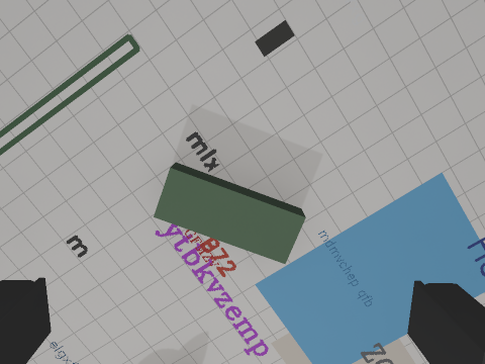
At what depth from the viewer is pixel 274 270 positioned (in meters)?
0.177

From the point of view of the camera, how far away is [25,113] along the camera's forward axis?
161mm

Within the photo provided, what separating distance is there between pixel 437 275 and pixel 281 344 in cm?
8.4

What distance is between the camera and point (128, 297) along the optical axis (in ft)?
0.594

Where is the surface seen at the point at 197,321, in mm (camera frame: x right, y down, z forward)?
(-23, 70, 184)

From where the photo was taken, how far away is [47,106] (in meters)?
0.160

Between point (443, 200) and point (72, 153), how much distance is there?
170mm

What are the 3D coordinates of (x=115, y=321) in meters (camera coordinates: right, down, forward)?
(-0.064, 0.070, 0.184)

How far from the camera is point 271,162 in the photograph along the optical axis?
0.541ft

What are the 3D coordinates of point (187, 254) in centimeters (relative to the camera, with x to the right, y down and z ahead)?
(-2.6, 3.5, 17.6)

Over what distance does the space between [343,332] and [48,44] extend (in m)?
0.191

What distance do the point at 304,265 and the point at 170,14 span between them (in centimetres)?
12.7

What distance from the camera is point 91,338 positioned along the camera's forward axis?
0.187 m

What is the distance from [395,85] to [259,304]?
11.9 cm

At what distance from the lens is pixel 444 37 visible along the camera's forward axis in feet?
0.500

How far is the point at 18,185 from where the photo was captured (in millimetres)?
168

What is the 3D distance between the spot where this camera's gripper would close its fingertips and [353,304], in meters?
0.101

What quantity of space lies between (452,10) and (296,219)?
10.6 cm

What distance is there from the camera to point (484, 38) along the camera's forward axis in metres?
0.153
